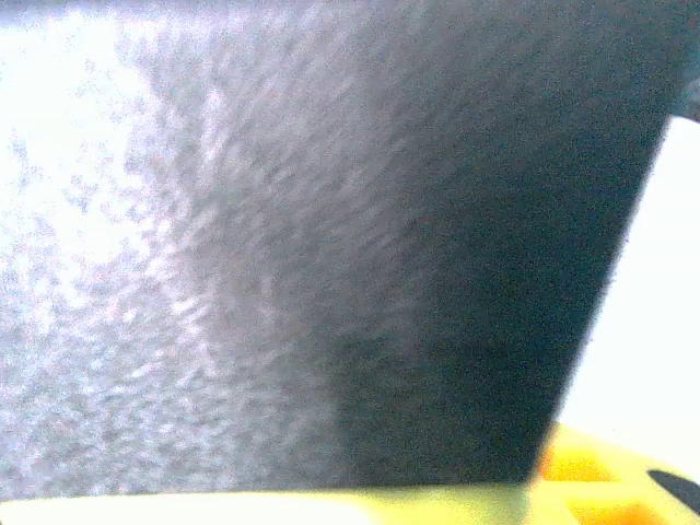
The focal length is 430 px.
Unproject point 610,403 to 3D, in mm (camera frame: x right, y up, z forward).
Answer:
(166, -87, 272)

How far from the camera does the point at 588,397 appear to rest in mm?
273

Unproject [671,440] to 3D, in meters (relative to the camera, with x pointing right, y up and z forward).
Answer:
(0.202, -0.110, 0.268)

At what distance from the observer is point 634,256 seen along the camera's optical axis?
0.307m

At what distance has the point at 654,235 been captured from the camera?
0.311 m

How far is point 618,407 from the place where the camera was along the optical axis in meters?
0.272

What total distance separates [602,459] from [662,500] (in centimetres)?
1.0

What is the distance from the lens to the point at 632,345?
28.6cm

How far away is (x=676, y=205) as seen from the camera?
0.319m

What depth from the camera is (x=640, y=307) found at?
295 millimetres

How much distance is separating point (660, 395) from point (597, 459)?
0.897 ft

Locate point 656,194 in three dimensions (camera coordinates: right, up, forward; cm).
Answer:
(23.3, 5.6, 32.4)

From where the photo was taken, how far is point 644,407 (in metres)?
0.273

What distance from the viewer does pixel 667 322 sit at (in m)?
0.294
